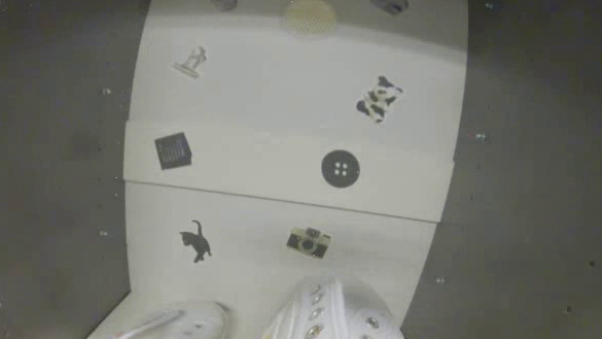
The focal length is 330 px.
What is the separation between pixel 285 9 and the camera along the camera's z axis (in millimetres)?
334

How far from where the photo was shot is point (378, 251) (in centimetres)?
36.6

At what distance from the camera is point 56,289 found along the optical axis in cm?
23.0

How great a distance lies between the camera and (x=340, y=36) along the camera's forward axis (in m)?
0.338

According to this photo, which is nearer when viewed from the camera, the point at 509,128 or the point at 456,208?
the point at 509,128

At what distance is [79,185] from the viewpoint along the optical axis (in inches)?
10.73

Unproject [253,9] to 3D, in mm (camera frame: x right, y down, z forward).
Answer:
(-49, -212, 334)

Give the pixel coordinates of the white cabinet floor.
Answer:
(250,280)

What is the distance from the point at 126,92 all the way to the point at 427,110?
0.336 meters

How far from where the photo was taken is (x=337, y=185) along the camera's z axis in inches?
14.11

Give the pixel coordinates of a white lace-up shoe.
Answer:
(348, 332)

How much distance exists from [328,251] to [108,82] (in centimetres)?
32.4

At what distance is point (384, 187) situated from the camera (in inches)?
14.07

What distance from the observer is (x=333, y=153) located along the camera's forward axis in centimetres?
35.4

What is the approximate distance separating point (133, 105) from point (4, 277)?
0.255 m

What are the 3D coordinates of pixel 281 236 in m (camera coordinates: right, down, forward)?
(-0.022, 0.086, 0.366)

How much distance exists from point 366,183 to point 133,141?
0.888 feet

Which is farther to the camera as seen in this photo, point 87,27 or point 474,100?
point 474,100

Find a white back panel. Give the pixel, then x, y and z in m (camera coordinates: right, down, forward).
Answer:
[302,95], at (0.002, -0.092, 0.348)
